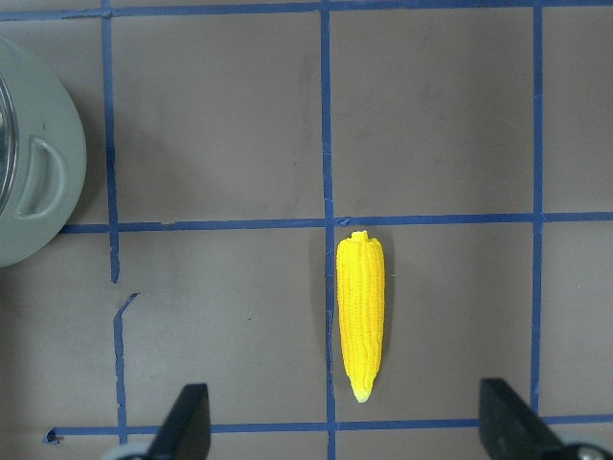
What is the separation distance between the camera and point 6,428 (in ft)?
1.688

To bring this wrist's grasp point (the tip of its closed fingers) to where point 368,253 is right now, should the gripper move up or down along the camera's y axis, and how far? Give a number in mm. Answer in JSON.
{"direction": "up", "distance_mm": 35}

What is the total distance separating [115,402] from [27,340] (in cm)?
12.3

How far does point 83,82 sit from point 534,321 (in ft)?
1.882

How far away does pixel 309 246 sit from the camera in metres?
0.502

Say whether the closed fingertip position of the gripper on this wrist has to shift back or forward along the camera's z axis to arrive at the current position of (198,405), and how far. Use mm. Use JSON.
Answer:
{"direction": "back", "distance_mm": 27}

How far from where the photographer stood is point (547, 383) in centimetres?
51.3

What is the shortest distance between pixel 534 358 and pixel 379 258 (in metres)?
0.225

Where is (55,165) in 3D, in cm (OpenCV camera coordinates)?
(-22.7, -6.0, 39.9)

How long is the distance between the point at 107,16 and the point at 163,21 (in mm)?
62

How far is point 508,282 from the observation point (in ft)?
1.658

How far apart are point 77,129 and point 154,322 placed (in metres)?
0.223

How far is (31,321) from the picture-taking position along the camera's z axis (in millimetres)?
507

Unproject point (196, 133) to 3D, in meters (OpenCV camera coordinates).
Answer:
(-0.123, -0.109, 0.494)

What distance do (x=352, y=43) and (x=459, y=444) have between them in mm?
472

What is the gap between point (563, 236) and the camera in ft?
1.647

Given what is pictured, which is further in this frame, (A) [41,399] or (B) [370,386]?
(A) [41,399]

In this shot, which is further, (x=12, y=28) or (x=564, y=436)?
(x=564, y=436)

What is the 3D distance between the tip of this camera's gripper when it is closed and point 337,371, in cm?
36.6

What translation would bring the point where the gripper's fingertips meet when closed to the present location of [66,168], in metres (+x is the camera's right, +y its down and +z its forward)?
(-0.219, -0.112, 0.220)

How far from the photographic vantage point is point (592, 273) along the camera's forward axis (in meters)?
0.505

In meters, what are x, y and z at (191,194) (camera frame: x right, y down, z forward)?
(-0.131, -0.042, 0.498)

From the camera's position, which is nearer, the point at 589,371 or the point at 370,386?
the point at 370,386

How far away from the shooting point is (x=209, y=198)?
0.499 metres

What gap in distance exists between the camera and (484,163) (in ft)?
1.630
